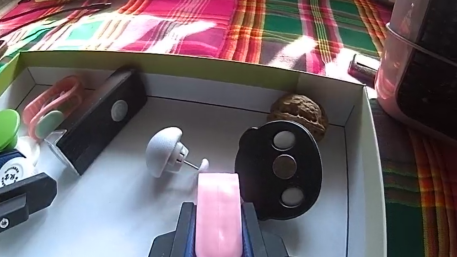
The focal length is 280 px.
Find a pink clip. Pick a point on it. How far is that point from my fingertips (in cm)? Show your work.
Where the fingertips would meet: pixel (216, 218), depth ≈ 12.9 cm
Pink clip: pixel (220, 200), depth ≈ 11.2 cm
Ahead = object depth - fingertip depth = 11.2 - 12.9 = -1.7 cm
Right of the fingertips ≈ 0.1 cm
Down from the fingertips ≈ -1.3 cm
Straight-line distance = sqrt(ahead^2 + right^2 + down^2) = sqrt((-1.7)^2 + 0.1^2 + (-1.3)^2) = 2.1 cm
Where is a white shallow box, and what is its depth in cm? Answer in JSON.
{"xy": [105, 216], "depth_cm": 13.2}
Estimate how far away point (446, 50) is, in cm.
10.9
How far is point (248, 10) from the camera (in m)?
0.268
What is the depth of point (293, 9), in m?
0.273
